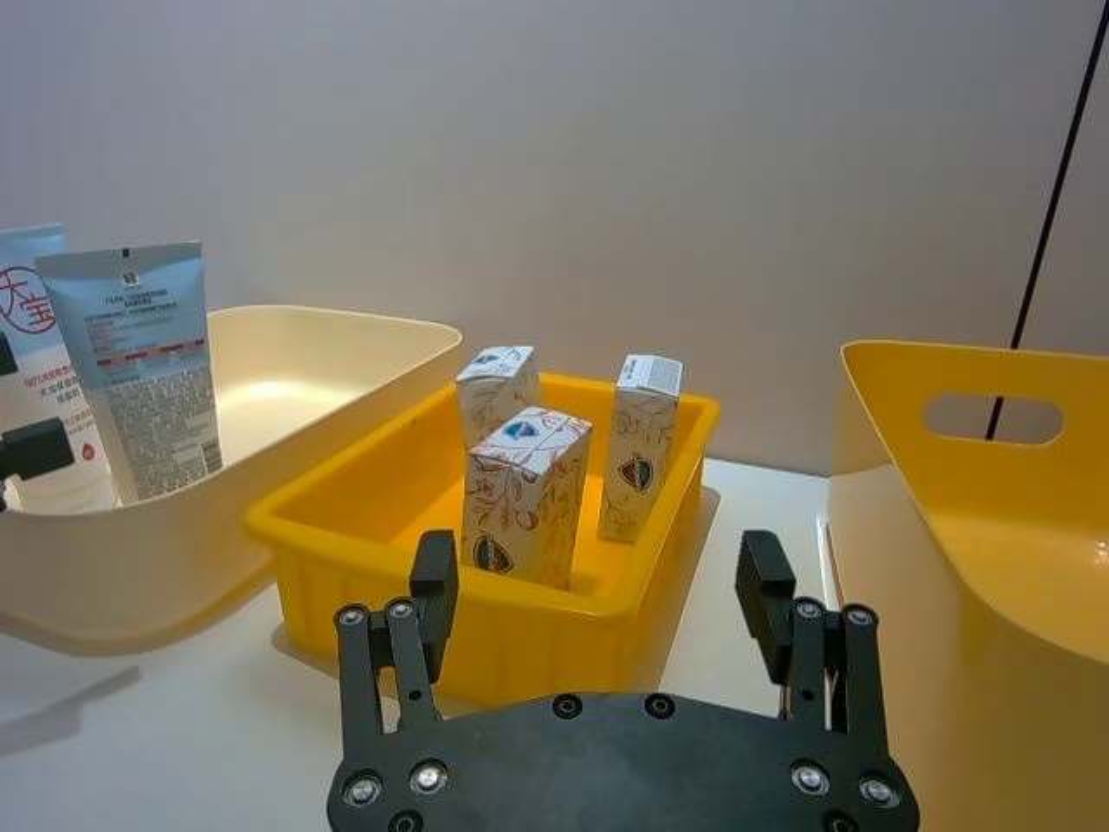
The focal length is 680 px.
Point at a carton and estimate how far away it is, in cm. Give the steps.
Position in the image: (648, 385)
Opposite edges: (628, 542), (652, 356)
Size in the image = sqrt((652 - 628)**2 + (542 - 356)**2) = 188 px
Actual size ~ 11.1 cm
Distance from the camera = focal length * actual size / size in the image = 680 * 11.1 / 188 = 40.1 cm
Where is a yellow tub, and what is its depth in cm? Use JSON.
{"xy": [368, 545], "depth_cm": 27.8}
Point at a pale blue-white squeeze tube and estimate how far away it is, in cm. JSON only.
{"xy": [129, 304], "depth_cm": 33.5}
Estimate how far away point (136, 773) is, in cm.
26.1
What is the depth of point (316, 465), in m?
0.383
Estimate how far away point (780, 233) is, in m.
0.461
